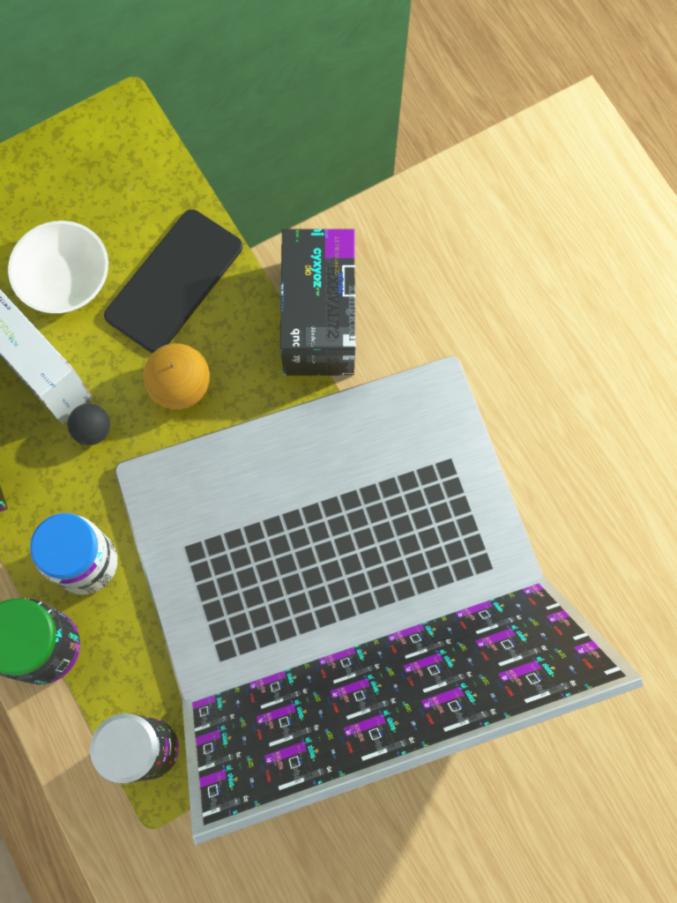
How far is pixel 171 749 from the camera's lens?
0.964 meters

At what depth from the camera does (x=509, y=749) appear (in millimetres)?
1017

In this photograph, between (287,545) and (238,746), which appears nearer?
(238,746)

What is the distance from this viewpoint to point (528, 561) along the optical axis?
1048 millimetres

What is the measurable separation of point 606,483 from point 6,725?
119.3 cm

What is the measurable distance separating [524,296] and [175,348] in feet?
1.146

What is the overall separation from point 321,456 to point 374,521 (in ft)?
0.263

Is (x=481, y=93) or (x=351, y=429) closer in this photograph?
(x=351, y=429)

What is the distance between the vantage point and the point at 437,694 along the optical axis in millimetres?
899

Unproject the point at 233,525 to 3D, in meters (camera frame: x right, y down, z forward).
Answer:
(-0.098, 0.068, 1.056)

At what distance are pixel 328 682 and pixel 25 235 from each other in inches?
20.79

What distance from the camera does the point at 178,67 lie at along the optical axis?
56.45 inches

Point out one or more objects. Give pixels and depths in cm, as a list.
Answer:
- bowl (58, 266): 113.1 cm
- can (133, 748): 88.6 cm

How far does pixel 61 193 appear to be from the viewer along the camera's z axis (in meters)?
1.156

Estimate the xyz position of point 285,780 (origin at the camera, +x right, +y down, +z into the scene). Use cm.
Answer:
(-4.0, 24.5, 84.4)

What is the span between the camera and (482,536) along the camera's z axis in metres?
1.054

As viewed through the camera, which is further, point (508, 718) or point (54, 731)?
point (54, 731)

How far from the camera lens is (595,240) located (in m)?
1.145
